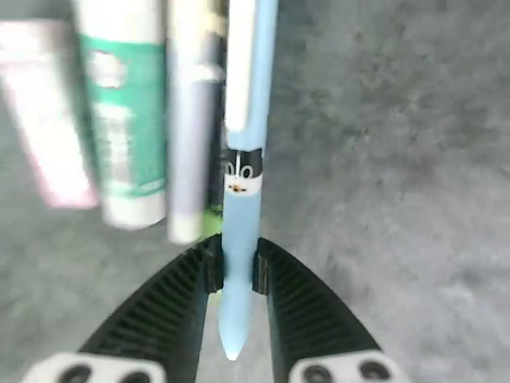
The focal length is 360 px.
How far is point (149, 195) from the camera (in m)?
0.128
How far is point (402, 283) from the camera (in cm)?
15.5
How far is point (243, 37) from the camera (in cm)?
9.5
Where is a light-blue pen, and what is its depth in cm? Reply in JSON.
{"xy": [241, 192], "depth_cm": 11.5}
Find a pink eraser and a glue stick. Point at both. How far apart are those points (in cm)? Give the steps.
Pink eraser: pixel (44, 112), depth ≈ 11.4 cm
Glue stick: pixel (123, 112), depth ≈ 11.2 cm
Gap in the image plane ≈ 2.6 cm
Depth gap = 11.4 − 11.2 = 0.2 cm
Distance = √(gap in the image plane² + depth gap²) = √(2.6² + 0.2²) = 2.6 cm
